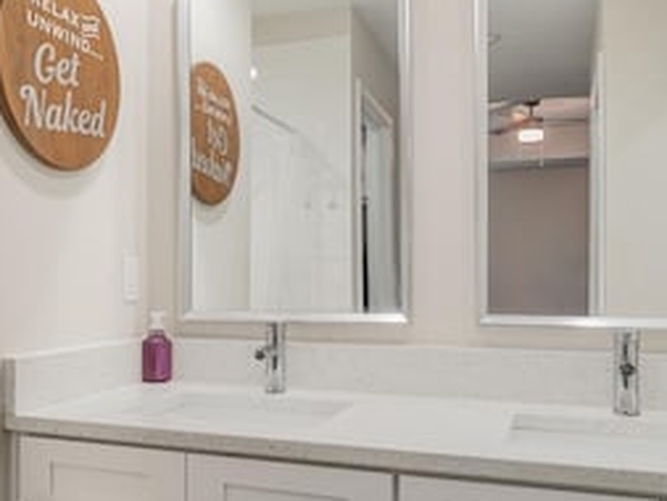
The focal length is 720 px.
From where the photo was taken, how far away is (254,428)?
1430 mm

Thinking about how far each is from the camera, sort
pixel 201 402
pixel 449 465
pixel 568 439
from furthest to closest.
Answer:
pixel 201 402 → pixel 568 439 → pixel 449 465

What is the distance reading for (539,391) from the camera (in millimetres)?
1681

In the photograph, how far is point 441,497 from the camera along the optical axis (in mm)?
1206

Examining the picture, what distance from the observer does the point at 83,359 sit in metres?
1.65

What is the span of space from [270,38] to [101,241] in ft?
2.29

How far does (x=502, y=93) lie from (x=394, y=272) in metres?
0.49

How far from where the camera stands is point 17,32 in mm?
1476

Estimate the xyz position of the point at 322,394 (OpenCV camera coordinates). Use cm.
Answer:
(-3, 36, 179)

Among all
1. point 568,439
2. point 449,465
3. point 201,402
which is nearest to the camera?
point 449,465

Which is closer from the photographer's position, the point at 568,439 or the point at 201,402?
the point at 568,439

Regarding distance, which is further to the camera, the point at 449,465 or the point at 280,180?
the point at 280,180

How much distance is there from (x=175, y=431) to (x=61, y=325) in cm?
47

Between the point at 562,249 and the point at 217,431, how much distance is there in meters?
0.91

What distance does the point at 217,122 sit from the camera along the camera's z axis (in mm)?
1979

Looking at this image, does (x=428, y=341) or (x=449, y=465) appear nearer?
(x=449, y=465)

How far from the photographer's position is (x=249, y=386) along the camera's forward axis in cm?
188

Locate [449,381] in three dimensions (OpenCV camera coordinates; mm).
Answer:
(267, 312, 1737)

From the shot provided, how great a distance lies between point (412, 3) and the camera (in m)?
1.84

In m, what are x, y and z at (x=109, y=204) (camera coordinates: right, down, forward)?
(-0.59, -0.12, 1.83)

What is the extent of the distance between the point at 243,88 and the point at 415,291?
712 mm

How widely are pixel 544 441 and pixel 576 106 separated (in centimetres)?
77

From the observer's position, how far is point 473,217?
177cm
